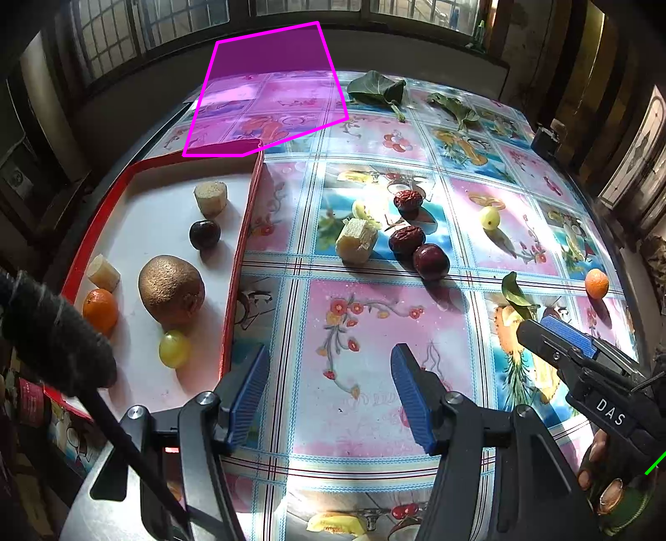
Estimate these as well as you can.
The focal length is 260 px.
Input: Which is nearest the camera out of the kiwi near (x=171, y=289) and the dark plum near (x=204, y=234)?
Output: That's the kiwi.
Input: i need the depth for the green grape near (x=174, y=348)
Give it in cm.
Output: Looks like 14.1 centimetres.
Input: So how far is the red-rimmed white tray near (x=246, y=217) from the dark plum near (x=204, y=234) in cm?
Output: My estimate is 4.0 centimetres.
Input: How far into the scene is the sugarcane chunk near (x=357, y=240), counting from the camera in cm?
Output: Around 18.2 centimetres.
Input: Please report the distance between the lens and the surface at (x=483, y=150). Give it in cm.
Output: It's about 31.0 centimetres away.
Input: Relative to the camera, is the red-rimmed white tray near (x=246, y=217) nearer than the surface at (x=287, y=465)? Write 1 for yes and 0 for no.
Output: 0
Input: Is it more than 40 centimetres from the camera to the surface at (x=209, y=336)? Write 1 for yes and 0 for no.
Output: 0
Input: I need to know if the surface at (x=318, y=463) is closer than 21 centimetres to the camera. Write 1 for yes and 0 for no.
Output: 1
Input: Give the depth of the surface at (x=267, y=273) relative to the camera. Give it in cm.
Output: Roughly 19.6 centimetres.
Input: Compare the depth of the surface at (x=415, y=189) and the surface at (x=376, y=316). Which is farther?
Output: The surface at (x=415, y=189), by depth.
